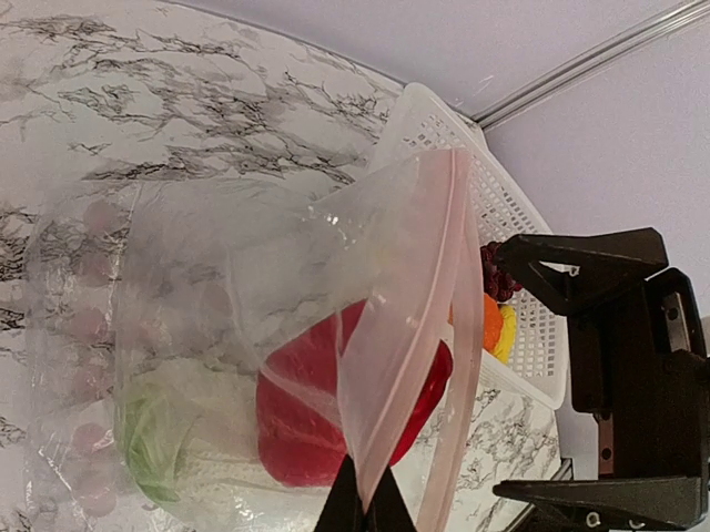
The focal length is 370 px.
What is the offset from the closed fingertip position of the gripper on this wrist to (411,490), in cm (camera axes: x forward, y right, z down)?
(24.9, 5.0, 17.1)

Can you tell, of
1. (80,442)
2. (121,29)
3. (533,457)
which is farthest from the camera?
(533,457)

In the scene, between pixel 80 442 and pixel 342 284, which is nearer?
pixel 80 442

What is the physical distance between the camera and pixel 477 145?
433 mm

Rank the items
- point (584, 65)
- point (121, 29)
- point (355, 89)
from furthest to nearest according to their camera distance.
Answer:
point (584, 65)
point (355, 89)
point (121, 29)

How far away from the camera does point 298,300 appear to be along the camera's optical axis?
287 mm

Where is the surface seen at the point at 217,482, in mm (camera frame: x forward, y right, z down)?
(219, -100, 145)

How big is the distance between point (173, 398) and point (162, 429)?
24 mm

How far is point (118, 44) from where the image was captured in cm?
26.2

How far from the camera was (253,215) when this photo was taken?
0.314m

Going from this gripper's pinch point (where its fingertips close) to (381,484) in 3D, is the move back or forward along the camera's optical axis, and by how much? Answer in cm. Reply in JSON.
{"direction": "back", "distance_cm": 1.9}

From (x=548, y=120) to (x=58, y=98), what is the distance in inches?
30.79

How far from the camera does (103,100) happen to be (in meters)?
0.246

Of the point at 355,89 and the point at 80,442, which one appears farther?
the point at 355,89

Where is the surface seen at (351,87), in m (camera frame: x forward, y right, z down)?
(0.466, -0.015, -0.253)

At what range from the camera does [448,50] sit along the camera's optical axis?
1.725 ft

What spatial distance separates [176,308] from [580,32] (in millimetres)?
733

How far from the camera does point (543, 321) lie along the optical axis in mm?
476

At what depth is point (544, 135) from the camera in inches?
26.04

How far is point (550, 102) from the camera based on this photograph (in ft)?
2.110

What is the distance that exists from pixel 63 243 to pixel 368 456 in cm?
25.5

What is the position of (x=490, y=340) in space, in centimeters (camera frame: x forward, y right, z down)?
(40.0, 14.5, 7.6)

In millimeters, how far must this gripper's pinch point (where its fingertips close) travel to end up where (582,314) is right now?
135

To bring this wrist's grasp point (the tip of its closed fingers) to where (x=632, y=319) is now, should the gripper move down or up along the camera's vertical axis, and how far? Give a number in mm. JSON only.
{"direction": "up", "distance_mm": 32}

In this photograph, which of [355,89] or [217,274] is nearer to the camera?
[217,274]

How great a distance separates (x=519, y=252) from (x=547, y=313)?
40.5 cm

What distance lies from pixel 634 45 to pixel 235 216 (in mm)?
751
